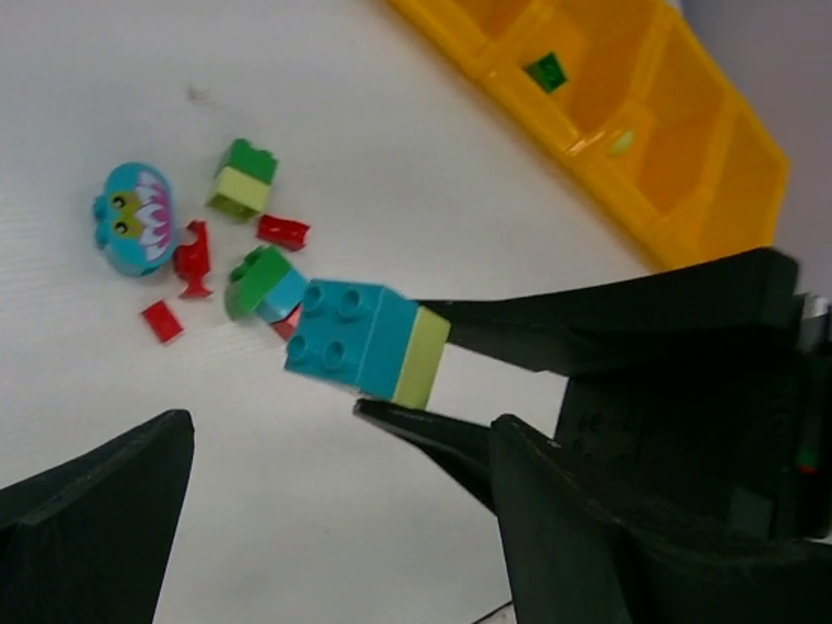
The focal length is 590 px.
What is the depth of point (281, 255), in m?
0.385
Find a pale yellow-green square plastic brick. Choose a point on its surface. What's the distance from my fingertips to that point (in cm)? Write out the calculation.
Where the fingertips would meet: at (337, 424), depth ≈ 14.9 cm
Pale yellow-green square plastic brick: at (430, 332), depth ≈ 18.9 cm
Forward = object depth − fingertip depth = 18.9 − 14.9 = 4.0 cm
Right of the fingertips ≈ 2.8 cm
Down from the fingertips ≈ -2.5 cm
Distance = √(forward² + right² + down²) = √(4.0² + 2.8² + (-2.5)²) = 5.5 cm
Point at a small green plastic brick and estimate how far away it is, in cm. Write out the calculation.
Pixel: (266, 266)
Edge pixels: (227, 309), (278, 250)
Apparent span = √((278 − 227)² + (309 − 250)²) = 78 px
True span ≈ 5.1 cm
Depth = focal length × true span ÷ apparent span = 590 × 5.1 ÷ 78 = 38.6 cm
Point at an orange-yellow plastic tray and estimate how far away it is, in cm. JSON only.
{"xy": [715, 159], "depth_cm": 56.3}
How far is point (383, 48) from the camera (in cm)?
47.3
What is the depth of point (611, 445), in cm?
19.5
